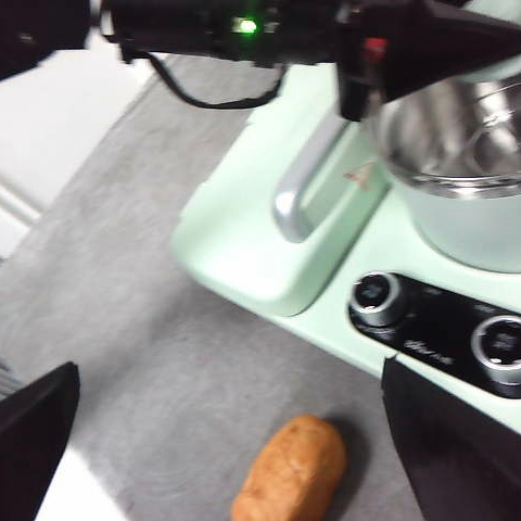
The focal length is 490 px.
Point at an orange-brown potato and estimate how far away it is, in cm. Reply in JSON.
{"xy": [292, 486], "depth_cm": 31.5}
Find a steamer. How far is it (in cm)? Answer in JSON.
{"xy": [482, 163], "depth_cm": 31.2}
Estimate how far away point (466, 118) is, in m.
0.306
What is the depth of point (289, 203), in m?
0.349
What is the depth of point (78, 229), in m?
0.764
